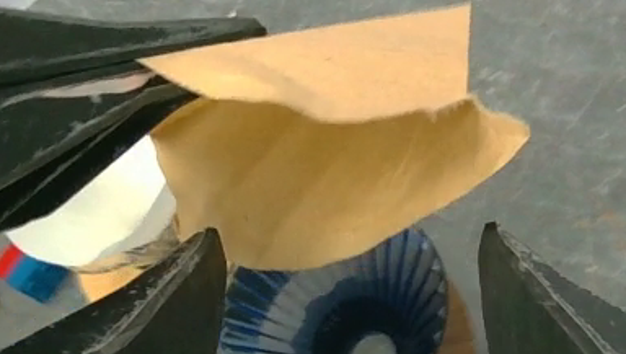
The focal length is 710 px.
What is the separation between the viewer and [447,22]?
178 millimetres

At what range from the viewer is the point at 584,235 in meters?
0.45

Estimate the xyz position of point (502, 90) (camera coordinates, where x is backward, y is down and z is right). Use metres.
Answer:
(-0.530, -0.066, 0.146)

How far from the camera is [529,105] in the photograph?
51.7 centimetres

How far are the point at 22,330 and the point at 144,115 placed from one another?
443 mm

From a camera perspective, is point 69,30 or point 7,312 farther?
point 7,312

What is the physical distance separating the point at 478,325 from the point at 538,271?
0.35m

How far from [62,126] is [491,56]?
0.46 m

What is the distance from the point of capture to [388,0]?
0.61m

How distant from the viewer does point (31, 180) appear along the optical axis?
168mm

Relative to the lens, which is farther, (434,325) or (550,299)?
(434,325)

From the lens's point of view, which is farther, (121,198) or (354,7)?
(354,7)

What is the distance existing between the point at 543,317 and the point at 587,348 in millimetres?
14

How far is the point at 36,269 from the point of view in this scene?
55.5 centimetres

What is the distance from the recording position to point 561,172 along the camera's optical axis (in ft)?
1.58

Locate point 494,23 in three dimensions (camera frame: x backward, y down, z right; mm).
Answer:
(-565, -125, 149)

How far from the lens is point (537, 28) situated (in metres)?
0.55

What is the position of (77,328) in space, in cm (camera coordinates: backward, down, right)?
(-9.5, 2.0, -3.1)

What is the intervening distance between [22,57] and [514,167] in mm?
408

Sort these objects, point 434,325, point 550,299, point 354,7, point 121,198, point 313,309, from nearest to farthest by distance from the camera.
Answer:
point 550,299 < point 434,325 < point 313,309 < point 121,198 < point 354,7

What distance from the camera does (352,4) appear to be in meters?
0.63

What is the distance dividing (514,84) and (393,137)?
41.6cm

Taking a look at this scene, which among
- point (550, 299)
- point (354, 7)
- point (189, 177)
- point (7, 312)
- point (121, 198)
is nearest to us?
point (550, 299)
